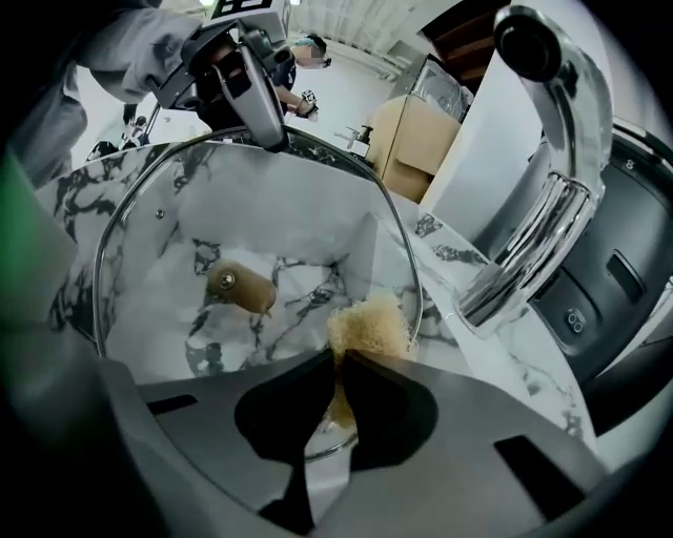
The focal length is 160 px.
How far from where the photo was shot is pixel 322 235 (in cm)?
27.4

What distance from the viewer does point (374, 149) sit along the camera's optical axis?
24.89 inches

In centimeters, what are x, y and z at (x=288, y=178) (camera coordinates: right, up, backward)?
(-7.3, 13.2, -19.9)

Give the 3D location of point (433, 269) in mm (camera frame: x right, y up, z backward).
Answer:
(107, 2, -166)

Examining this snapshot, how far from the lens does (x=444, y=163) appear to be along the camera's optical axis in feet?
1.640

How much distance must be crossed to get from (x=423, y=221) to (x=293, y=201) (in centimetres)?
21.2

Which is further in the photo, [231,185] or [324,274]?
[324,274]

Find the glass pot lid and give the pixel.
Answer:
(178, 231)

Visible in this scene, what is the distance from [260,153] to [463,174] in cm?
67.4

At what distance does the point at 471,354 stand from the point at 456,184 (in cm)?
66.3

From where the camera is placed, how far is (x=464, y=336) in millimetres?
96

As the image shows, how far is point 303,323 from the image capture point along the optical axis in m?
0.208

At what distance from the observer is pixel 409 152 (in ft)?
1.667

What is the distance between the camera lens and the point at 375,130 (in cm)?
61.9

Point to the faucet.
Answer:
[543, 235]

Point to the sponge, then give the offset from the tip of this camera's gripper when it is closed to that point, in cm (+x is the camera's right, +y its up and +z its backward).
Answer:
(371, 329), offset (3.1, 0.8, -1.1)

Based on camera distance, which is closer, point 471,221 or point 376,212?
point 376,212

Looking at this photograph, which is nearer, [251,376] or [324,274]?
[251,376]

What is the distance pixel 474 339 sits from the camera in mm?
98

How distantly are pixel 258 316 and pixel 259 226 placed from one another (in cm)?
14.7
